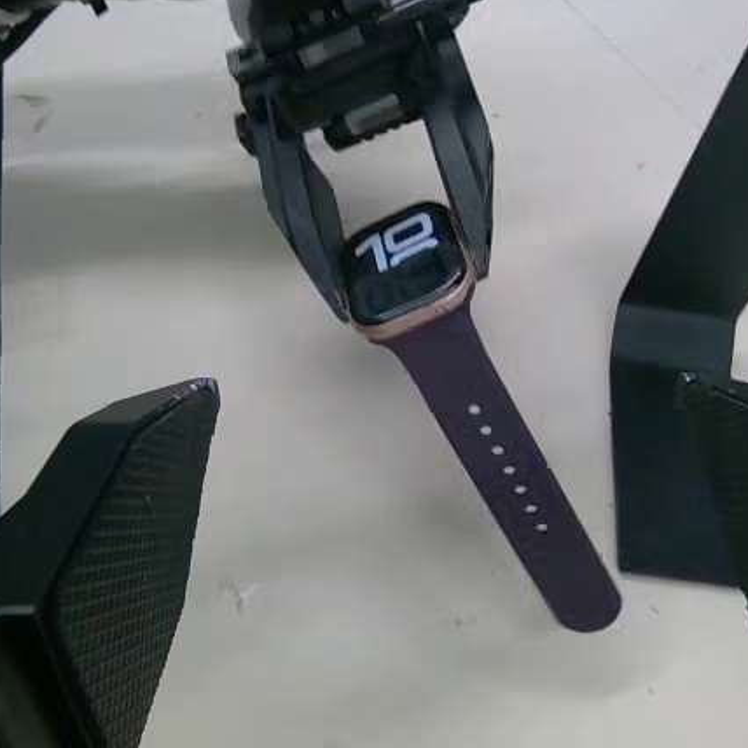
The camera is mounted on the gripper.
Estimate depth: the watch. I need it in centimetres. A rough figure will do. Answer: 18cm
Confirm or deny: the dark purple strap is wider than 0.9cm. Yes or no? Answer: yes
